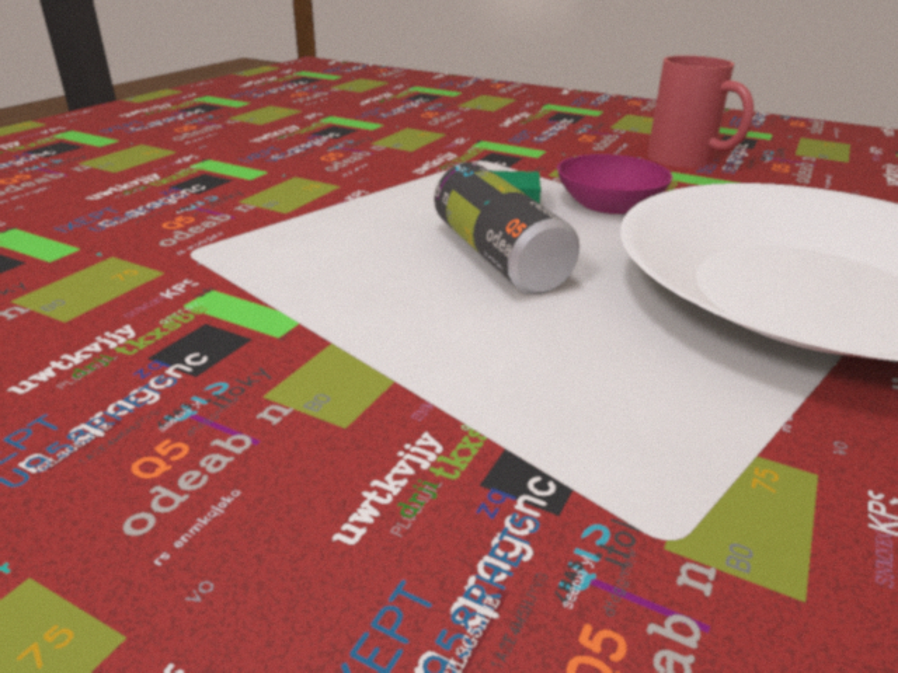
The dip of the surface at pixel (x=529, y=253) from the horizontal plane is 89°.
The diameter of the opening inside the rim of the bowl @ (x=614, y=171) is 4 in.
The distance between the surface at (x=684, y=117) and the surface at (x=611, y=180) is 5 in.
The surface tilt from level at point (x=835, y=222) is 30°.
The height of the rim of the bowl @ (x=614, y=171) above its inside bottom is 1 in.
